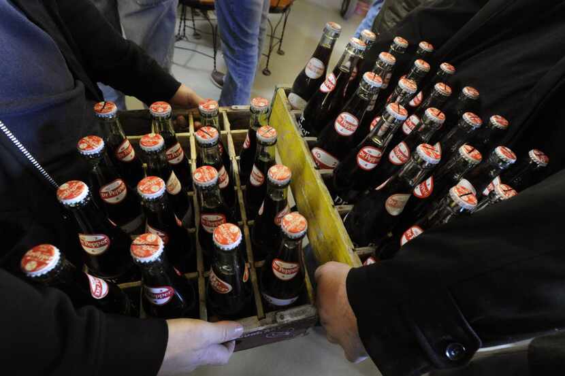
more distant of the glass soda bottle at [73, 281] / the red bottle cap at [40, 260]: the glass soda bottle
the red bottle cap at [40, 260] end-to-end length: 3 cm
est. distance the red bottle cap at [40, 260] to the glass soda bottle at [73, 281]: 4 cm
